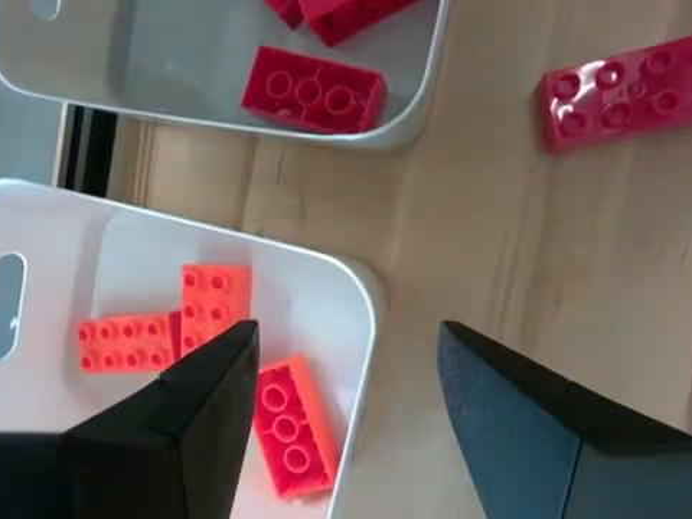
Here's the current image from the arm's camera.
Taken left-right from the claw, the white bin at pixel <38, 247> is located 156 millimetres left.
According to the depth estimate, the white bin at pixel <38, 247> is 246 millimetres from the camera.
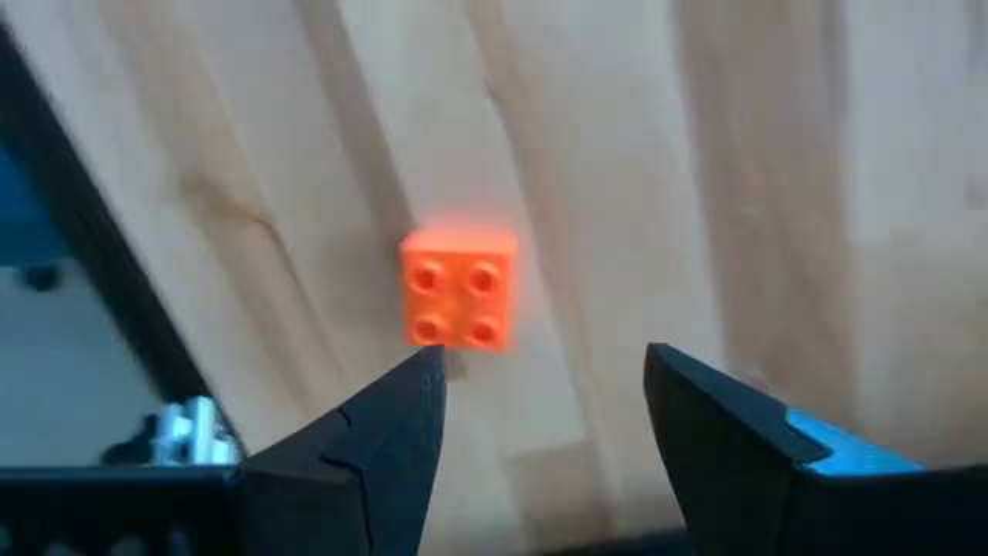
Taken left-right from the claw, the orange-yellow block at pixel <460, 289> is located 24 millimetres left.
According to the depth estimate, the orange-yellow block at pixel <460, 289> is 148 millimetres from the camera.
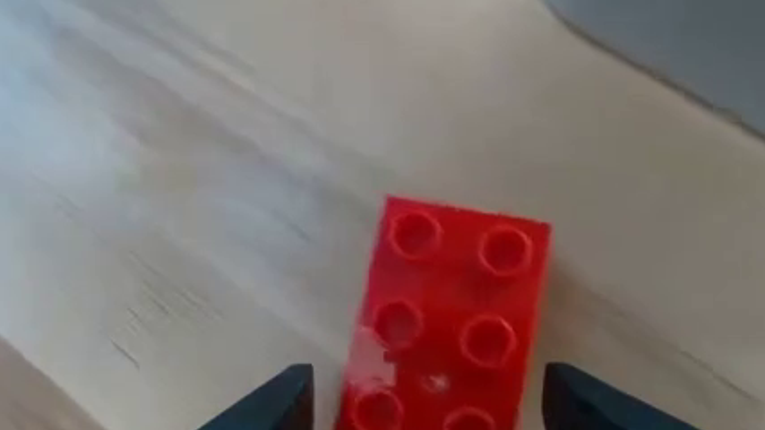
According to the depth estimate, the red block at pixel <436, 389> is 104 millimetres from the camera.
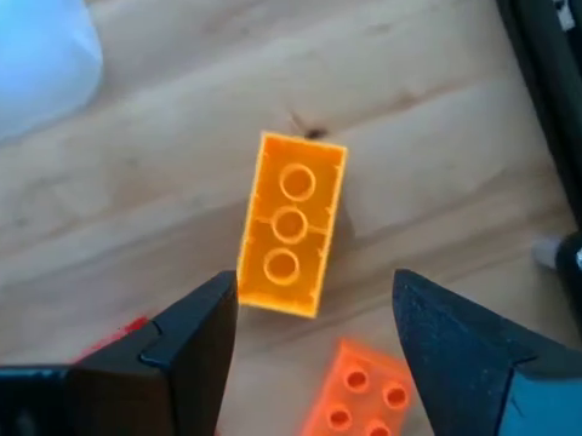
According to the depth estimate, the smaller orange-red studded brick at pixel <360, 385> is 151 millimetres from the camera.
